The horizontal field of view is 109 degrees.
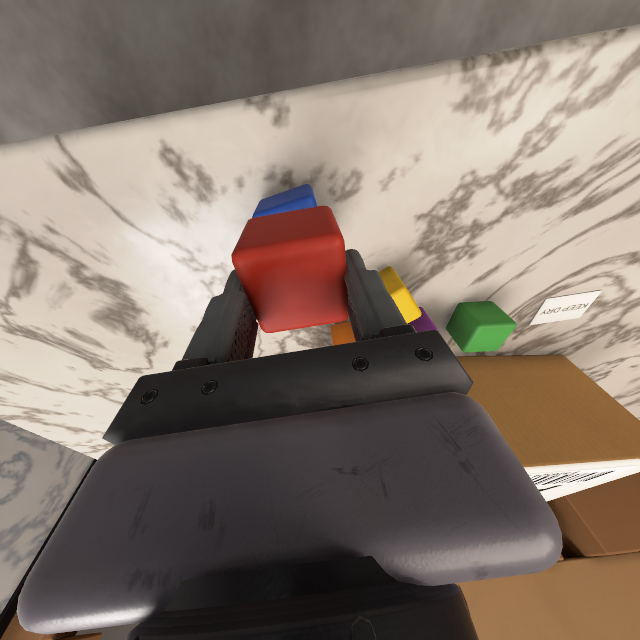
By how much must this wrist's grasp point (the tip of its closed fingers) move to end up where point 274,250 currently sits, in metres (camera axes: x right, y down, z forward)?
(-0.008, -0.006, -0.038)

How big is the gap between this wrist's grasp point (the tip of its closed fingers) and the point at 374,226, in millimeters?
167

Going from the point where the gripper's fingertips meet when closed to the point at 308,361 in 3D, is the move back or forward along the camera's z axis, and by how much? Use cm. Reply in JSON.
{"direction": "back", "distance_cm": 8.4}

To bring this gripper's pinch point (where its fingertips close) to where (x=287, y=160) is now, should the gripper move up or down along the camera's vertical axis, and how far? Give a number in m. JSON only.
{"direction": "up", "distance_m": 0.129}

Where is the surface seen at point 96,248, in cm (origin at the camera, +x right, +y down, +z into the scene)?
(-25.9, -8.3, 26.0)

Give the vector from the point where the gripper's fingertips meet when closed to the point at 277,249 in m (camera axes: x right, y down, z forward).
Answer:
(-0.007, -0.007, -0.038)

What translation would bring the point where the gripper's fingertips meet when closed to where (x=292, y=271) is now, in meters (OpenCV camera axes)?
(0.000, 0.003, -0.031)

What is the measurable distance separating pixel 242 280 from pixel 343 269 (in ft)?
0.180

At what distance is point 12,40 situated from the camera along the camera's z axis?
1.978ft

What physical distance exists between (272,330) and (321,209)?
84 mm

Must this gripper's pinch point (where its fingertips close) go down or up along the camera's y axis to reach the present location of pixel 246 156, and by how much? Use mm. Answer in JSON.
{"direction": "up", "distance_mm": 129}

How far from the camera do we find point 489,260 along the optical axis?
1.029 ft

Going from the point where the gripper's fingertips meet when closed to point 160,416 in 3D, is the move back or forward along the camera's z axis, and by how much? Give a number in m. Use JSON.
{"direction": "back", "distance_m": 0.091}

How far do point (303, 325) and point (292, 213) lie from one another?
73 mm

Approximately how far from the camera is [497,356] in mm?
455

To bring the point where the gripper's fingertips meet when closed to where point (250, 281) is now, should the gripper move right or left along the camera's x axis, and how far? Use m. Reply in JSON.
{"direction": "left", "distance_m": 0.023}

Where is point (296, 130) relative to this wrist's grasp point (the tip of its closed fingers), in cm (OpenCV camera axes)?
(-0.7, -14.6, 5.6)

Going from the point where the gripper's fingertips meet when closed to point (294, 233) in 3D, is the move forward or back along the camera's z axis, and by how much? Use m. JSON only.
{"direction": "back", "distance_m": 0.032}

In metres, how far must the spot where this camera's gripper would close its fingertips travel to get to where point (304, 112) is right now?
0.163

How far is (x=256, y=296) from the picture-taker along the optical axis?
0.418 feet
